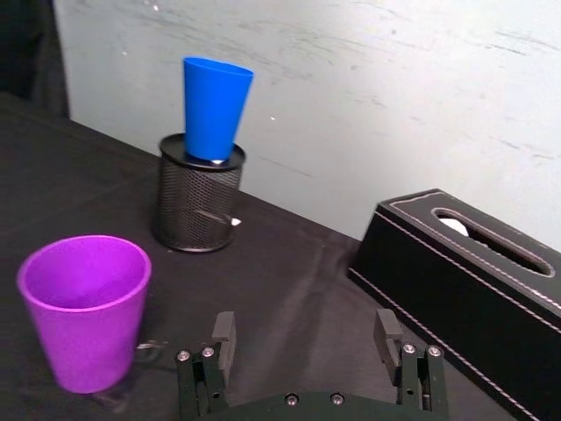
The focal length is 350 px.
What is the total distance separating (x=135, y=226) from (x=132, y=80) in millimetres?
613

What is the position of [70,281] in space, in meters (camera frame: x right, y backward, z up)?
(-0.129, -0.211, -0.044)

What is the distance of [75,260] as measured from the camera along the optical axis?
0.686 ft

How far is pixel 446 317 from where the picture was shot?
29.9cm

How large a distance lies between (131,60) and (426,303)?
82.7 centimetres

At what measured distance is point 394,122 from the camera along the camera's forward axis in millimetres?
625

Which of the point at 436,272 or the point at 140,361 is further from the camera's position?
the point at 436,272

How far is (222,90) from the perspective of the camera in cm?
28.6

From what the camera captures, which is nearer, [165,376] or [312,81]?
[165,376]

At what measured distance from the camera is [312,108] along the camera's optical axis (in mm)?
678

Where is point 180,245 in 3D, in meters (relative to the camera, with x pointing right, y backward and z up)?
(-0.100, -0.345, -0.034)

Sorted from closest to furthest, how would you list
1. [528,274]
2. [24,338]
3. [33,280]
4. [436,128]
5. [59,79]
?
1. [33,280]
2. [24,338]
3. [528,274]
4. [436,128]
5. [59,79]

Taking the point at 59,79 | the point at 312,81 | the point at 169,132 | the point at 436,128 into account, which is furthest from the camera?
the point at 59,79

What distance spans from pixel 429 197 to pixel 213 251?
9.55 inches

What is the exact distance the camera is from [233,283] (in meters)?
0.325

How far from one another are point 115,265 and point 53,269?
34 millimetres

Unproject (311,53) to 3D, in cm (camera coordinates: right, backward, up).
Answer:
(5.9, -64.0, 29.3)

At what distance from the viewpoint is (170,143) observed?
33.1 cm

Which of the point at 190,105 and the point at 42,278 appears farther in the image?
the point at 190,105

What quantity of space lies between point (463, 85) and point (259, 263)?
18.07 inches

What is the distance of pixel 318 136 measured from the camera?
0.695 metres

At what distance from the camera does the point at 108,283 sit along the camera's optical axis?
227 millimetres

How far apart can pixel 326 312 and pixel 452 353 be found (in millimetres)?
114
